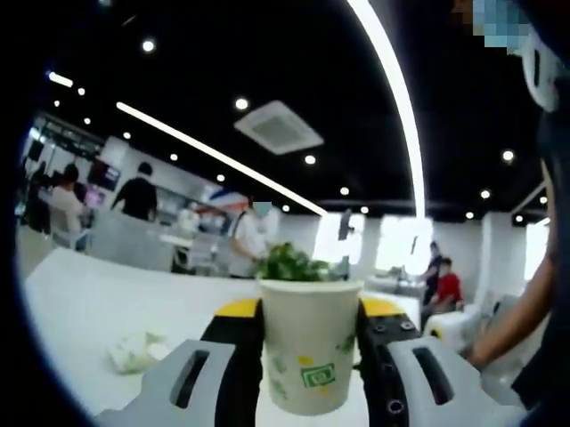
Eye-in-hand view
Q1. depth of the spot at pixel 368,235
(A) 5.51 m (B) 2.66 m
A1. (A)

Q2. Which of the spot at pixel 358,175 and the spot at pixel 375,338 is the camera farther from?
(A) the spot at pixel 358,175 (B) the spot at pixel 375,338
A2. (A)

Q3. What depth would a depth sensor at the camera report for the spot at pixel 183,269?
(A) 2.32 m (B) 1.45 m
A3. (A)

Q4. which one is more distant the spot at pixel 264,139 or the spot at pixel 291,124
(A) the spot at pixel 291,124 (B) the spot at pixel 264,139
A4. (B)

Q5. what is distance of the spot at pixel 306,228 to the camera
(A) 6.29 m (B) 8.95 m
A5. (A)

